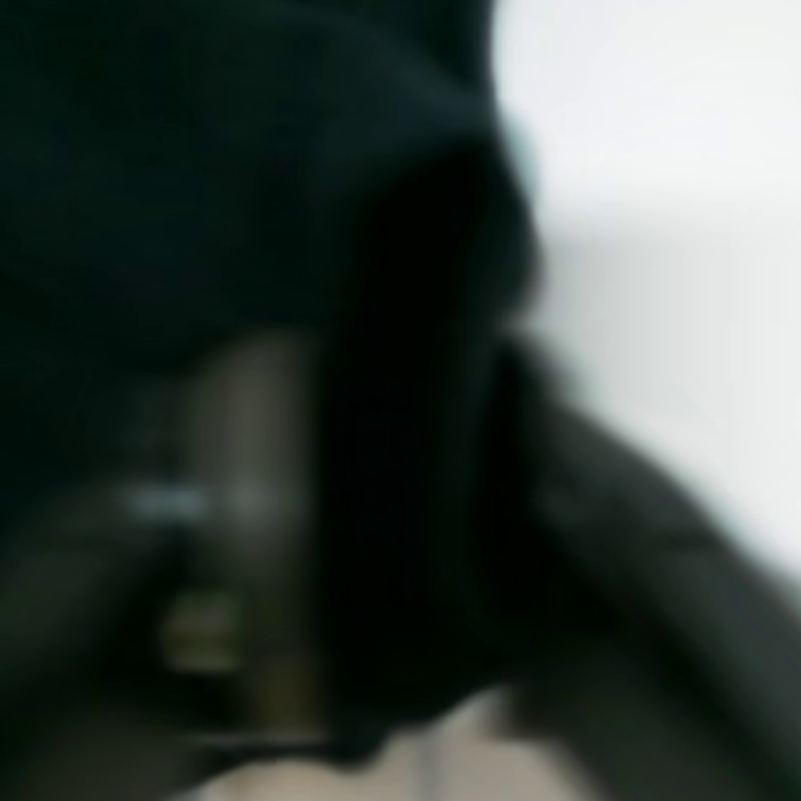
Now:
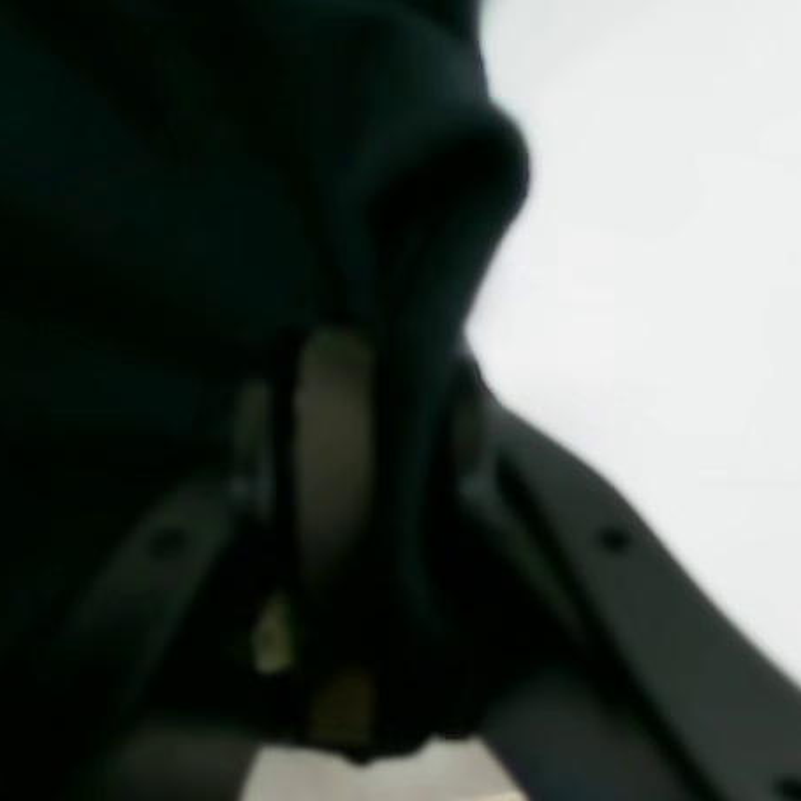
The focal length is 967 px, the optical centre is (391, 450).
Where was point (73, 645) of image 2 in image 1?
on the gripper
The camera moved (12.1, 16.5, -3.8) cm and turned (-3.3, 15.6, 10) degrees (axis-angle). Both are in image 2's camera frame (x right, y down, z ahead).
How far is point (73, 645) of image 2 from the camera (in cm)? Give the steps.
Same point in image 1: it moves with the camera, so can't triangulate
Depth ≈ 7.0 cm
